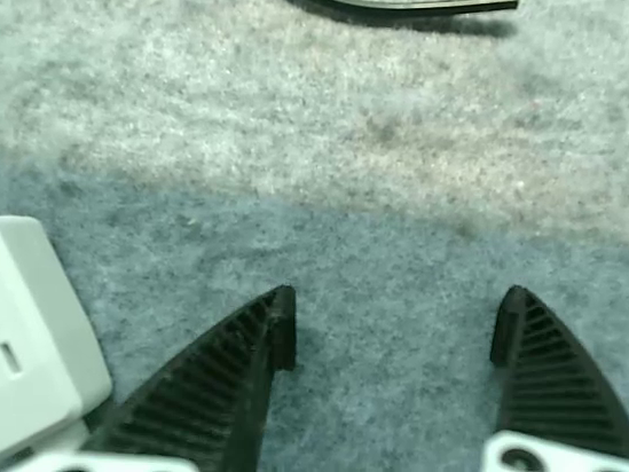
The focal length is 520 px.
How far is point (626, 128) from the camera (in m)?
0.13
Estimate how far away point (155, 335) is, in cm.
13.4
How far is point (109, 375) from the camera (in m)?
0.13
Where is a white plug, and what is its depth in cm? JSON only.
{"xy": [32, 363], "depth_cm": 11.3}
